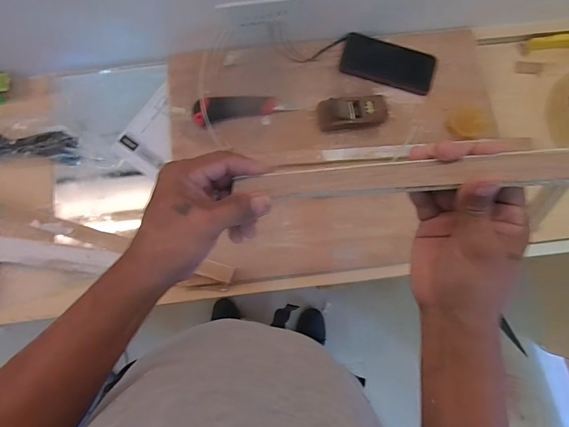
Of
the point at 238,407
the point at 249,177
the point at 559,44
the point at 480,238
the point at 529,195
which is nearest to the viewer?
the point at 238,407

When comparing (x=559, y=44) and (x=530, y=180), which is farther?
(x=559, y=44)

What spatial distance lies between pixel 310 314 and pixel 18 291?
0.96m

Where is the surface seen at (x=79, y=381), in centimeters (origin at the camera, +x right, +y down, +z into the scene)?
(-16.2, 13.3, 28.2)

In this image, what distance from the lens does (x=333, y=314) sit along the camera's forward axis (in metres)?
1.31

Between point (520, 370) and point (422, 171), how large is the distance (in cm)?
141.5

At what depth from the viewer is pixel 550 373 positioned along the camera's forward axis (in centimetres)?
127.3

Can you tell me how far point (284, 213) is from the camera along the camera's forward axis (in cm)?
56.3

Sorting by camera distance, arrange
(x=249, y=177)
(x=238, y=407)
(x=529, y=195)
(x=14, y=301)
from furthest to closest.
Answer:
(x=529, y=195) > (x=14, y=301) > (x=249, y=177) > (x=238, y=407)

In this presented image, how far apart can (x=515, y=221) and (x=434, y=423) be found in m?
0.18

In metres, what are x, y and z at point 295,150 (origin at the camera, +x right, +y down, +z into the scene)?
(0.017, -0.101, 0.590)

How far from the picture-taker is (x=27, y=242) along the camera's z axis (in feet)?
1.77

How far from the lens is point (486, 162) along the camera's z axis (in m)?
0.27

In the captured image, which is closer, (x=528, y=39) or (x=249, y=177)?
(x=249, y=177)

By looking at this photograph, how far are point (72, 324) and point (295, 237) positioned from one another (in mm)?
343

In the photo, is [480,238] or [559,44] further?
[559,44]

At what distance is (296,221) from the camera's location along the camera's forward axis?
1.859ft

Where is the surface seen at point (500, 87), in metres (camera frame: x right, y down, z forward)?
(0.376, -0.218, 0.654)

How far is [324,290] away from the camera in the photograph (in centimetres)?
132.1

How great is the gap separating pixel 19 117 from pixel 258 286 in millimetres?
474

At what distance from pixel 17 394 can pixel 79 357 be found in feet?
0.15

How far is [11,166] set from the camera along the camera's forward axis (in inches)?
22.45

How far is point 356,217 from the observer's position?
1.833 ft
